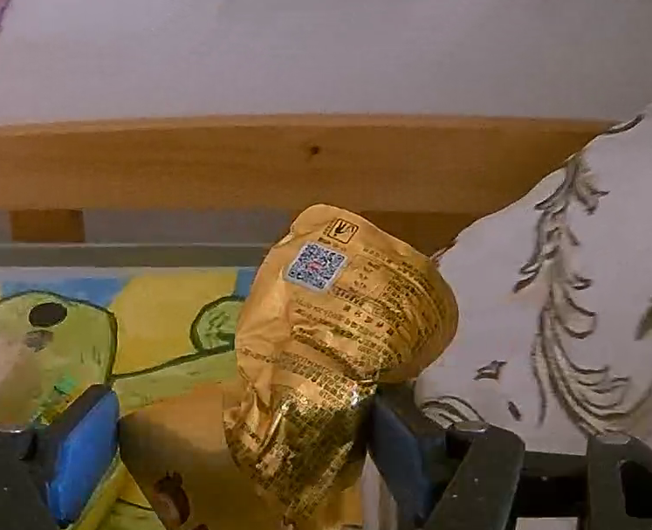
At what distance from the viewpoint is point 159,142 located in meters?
0.38

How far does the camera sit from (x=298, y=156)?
37.4 centimetres

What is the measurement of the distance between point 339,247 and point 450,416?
101 millimetres

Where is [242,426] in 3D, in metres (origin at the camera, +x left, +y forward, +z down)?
(0.016, 0.128, 0.032)

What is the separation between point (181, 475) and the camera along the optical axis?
129 millimetres

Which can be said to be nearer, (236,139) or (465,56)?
(236,139)

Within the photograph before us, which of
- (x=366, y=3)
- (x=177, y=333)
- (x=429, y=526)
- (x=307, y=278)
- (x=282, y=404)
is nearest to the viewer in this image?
(x=429, y=526)

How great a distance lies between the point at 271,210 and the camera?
15.17 inches

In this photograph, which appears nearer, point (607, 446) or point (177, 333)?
point (607, 446)

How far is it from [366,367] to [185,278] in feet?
0.86

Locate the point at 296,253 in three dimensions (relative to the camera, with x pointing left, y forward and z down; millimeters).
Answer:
(7, 161, -3)

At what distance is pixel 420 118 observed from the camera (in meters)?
0.37

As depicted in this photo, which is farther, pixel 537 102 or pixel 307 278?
pixel 537 102

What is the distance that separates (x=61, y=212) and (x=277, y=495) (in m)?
0.32

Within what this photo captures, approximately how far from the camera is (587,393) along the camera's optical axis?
21.4cm

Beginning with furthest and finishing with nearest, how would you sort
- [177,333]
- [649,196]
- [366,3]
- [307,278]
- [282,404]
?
[366,3] → [177,333] → [649,196] → [307,278] → [282,404]

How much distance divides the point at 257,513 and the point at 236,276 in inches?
10.10

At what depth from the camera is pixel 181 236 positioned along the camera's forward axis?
393 mm

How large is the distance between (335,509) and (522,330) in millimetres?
140

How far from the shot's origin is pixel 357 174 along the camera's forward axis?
375 millimetres

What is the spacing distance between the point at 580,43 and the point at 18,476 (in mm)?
437

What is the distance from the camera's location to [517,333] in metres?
0.25

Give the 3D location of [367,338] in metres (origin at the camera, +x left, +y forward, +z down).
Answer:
(-0.009, 0.139, 0.016)
